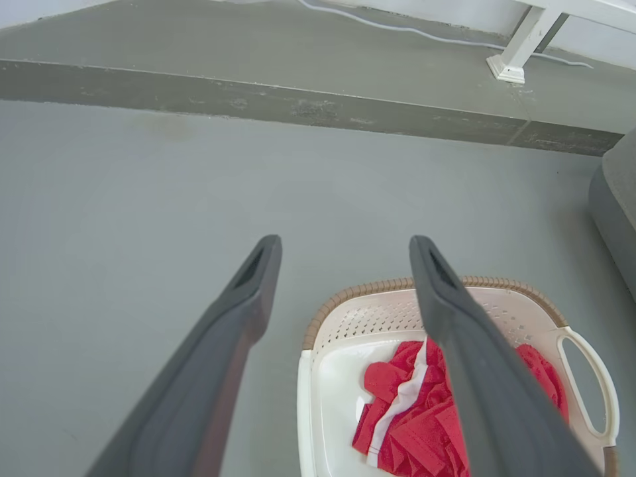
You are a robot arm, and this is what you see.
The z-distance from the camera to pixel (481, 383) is 2.5 in.
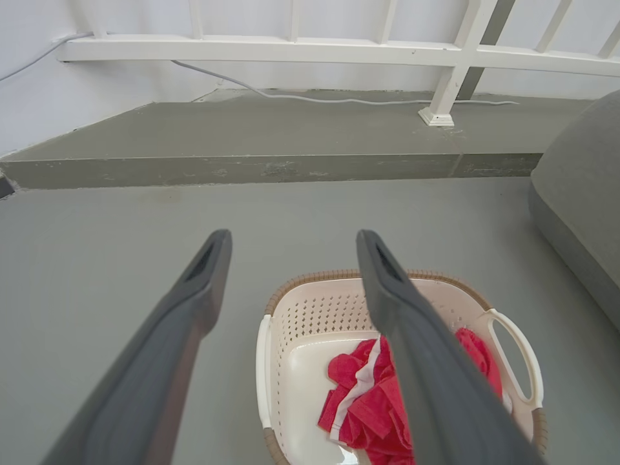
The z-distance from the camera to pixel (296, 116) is 31.8 in.
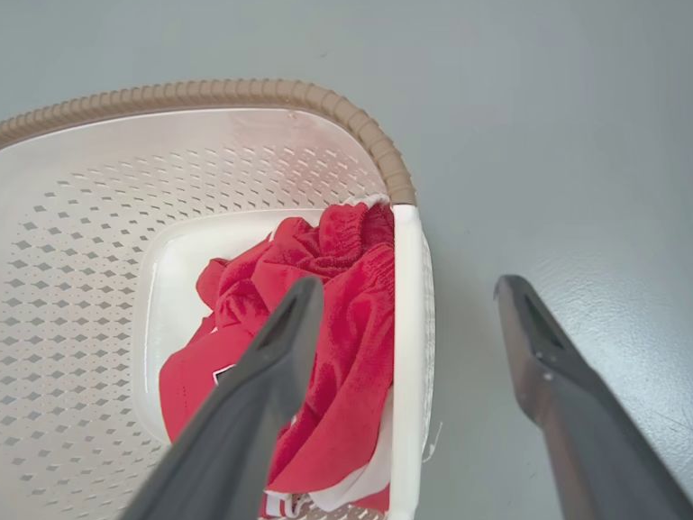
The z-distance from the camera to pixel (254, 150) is 9.9 in.
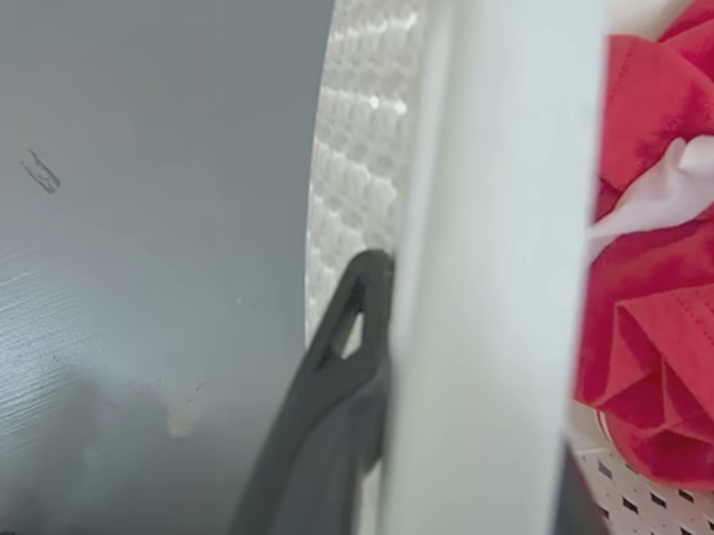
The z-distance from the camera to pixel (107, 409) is 8.2 in.
